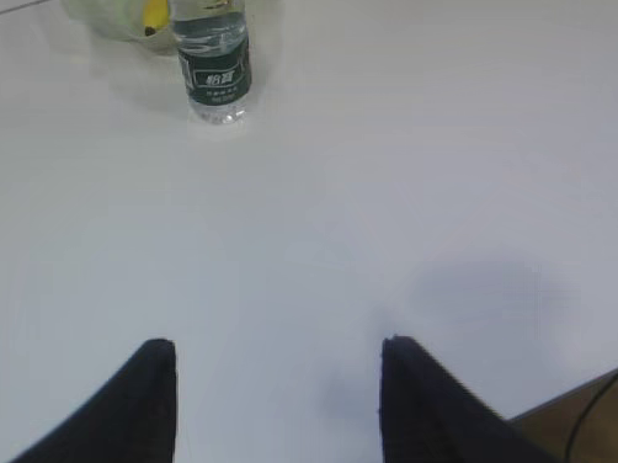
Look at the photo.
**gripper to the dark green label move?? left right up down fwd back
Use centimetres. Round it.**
Left by 4 centimetres, then up by 0 centimetres, then forward by 41 centimetres

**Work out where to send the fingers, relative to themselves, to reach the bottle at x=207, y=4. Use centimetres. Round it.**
Left by 5 centimetres, then up by 6 centimetres, then forward by 37 centimetres

